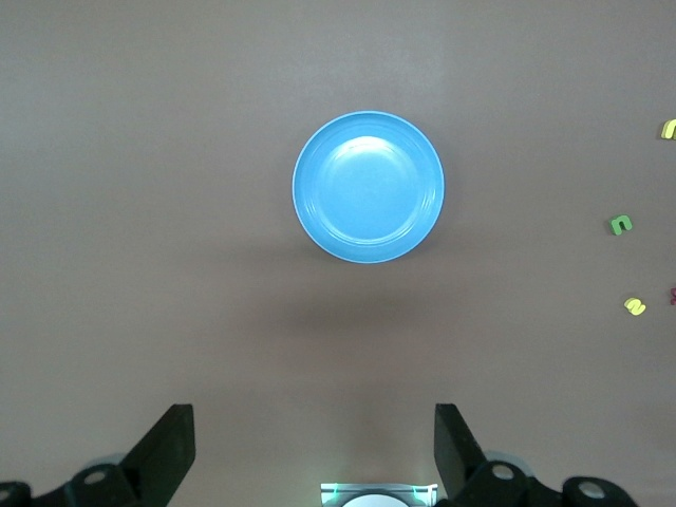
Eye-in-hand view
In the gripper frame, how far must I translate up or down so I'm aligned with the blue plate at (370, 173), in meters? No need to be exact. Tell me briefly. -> Move 0.14 metres up.
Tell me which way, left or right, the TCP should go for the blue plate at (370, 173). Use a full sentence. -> Relative to the gripper, the blue plate is on the right.
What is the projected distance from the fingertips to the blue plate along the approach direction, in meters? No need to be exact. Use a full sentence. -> The approach-axis offset between the TCP and the blue plate is 0.39 metres.
